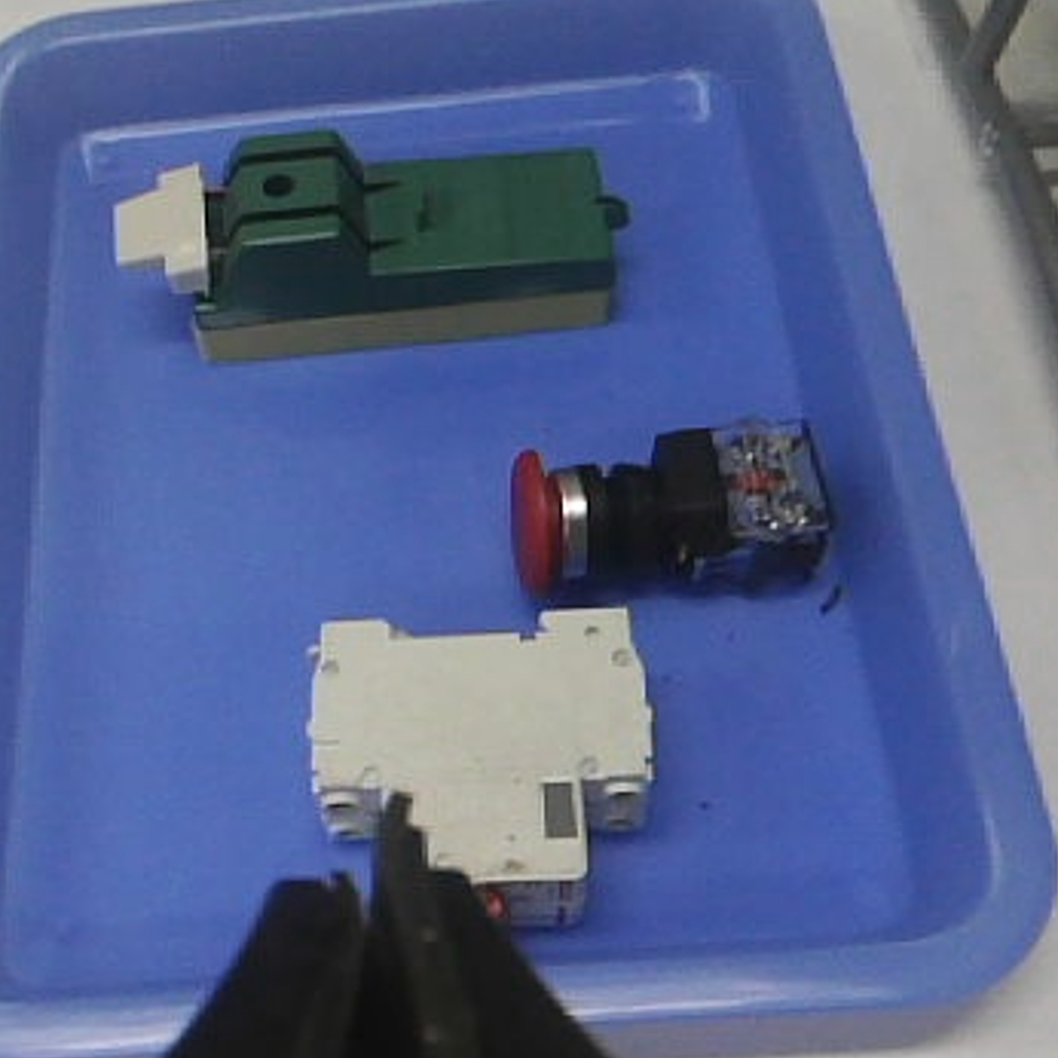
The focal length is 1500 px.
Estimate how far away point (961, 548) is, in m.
0.36
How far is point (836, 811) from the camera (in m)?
0.36
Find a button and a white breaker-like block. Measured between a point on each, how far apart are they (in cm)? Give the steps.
Button: pixel (668, 512), depth ≈ 36.8 cm
White breaker-like block: pixel (484, 744), depth ≈ 33.9 cm
Difference in the image plane ≈ 7.2 cm
Depth difference = 36.8 - 33.9 = 2.9 cm
Straight-line distance = √(difference in the image plane² + depth difference²) = √(7.2² + 2.9²) = 7.8 cm
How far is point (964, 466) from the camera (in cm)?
41.1
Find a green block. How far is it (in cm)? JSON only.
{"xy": [395, 246], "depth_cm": 42.6}
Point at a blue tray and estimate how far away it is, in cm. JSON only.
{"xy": [32, 668], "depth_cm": 40.0}
